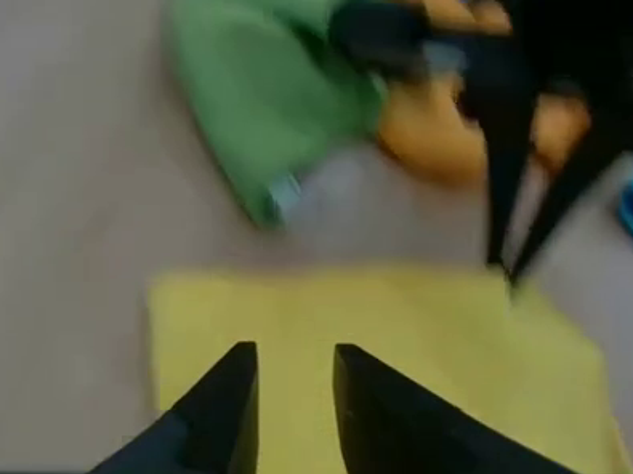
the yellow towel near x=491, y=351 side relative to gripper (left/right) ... right
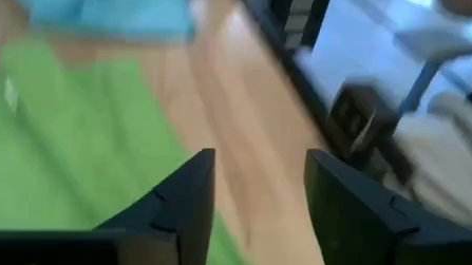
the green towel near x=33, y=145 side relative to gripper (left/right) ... left
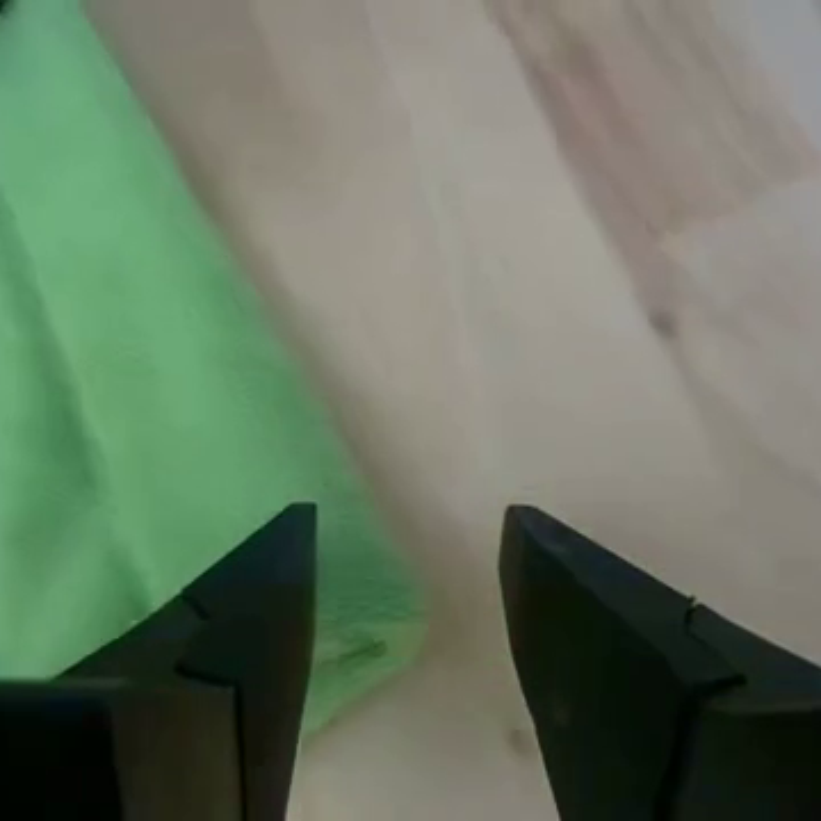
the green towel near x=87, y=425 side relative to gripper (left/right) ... left
